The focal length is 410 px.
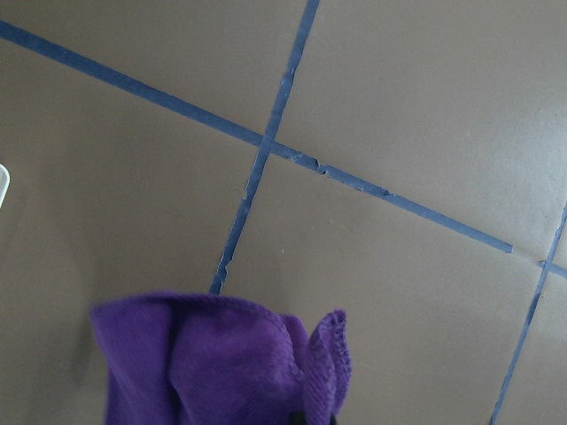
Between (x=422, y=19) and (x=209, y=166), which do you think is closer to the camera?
(x=209, y=166)

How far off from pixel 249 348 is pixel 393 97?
0.26 meters

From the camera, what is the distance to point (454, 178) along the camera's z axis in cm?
42.0

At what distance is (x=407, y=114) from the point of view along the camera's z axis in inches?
15.12

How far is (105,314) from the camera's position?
26.4cm

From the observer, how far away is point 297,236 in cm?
35.4

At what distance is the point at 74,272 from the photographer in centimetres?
28.6

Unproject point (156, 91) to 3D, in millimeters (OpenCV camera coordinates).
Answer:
(-90, -87, 291)

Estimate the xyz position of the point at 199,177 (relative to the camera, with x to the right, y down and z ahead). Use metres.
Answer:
(-0.064, -0.028, 0.313)

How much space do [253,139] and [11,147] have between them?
0.16m

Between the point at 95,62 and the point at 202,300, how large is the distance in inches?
6.89

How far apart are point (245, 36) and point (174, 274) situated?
0.617 feet

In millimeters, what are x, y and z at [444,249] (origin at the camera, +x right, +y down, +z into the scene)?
(166, 36, 428)

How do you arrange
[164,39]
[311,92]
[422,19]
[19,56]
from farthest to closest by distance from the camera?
[422,19]
[311,92]
[164,39]
[19,56]

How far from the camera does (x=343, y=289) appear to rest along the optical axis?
0.38 meters

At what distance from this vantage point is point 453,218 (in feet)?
1.40

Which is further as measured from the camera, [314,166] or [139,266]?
[314,166]

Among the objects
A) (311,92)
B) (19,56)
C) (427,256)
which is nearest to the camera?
(19,56)

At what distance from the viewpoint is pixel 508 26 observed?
422 millimetres

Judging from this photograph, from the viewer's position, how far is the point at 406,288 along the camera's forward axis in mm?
414

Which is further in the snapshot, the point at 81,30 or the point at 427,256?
the point at 427,256

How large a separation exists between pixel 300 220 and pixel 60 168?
7.27 inches

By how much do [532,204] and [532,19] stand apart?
0.20m
